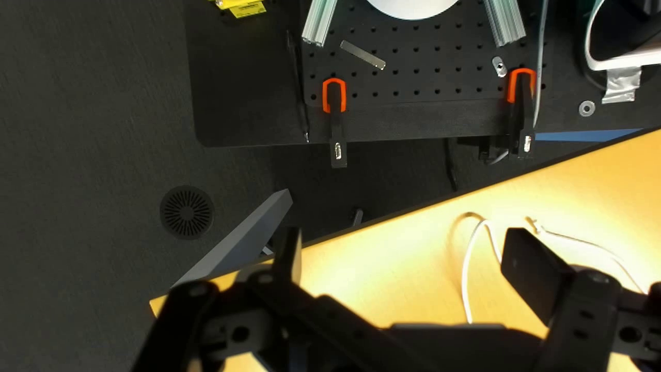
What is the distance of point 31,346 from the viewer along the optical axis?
66.80 inches

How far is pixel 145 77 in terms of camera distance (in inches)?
59.48

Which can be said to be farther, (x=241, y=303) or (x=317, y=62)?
(x=317, y=62)

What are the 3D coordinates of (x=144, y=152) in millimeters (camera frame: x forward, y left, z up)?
(1558, 769, 148)

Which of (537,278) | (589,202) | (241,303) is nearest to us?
(241,303)

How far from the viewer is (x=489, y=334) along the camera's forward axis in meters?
0.09

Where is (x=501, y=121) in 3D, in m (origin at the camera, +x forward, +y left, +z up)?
(0.482, -0.215, 0.085)

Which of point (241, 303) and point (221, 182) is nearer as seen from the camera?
point (241, 303)

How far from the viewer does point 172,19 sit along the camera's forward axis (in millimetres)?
1472

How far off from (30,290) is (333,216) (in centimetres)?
136.4

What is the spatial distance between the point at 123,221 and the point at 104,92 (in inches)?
21.04

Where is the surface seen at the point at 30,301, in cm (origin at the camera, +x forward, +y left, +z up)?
(166.5, 132.2, -49.8)

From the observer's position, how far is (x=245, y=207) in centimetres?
158.3

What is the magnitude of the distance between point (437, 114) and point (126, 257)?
5.192 ft

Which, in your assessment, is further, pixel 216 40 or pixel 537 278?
pixel 216 40

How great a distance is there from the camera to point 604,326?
0.285ft

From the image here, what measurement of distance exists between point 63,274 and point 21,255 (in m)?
0.19

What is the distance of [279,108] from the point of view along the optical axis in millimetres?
490

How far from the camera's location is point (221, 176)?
1563 mm

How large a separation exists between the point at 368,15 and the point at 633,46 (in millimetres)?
266

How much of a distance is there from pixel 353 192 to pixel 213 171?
58.4cm

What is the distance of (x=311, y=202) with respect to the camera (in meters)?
1.56

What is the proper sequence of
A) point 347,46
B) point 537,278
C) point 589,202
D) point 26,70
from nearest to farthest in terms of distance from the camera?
point 537,278, point 347,46, point 589,202, point 26,70
